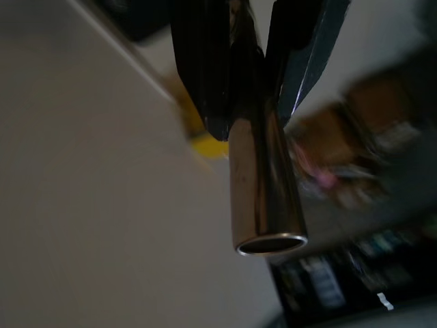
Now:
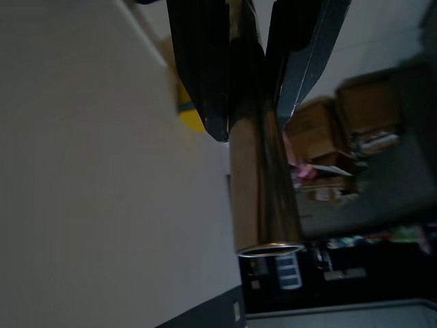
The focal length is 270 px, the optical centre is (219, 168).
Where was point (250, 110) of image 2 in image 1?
on the gripper
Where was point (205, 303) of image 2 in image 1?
out of view
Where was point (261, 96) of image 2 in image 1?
on the gripper
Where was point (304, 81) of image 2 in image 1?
on the gripper
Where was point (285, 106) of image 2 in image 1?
on the gripper
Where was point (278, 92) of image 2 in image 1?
on the gripper
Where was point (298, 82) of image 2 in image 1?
on the gripper
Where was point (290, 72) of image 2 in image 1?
on the gripper
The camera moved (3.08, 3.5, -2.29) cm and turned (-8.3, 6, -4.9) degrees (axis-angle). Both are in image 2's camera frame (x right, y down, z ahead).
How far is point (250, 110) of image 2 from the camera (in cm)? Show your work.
In image 1: it moves with the camera, so can't triangulate
Depth by eye ≈ 7.1 cm
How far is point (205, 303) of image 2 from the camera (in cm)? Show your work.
In image 1: out of view, so can't triangulate
Depth by eye ≈ 84.6 cm
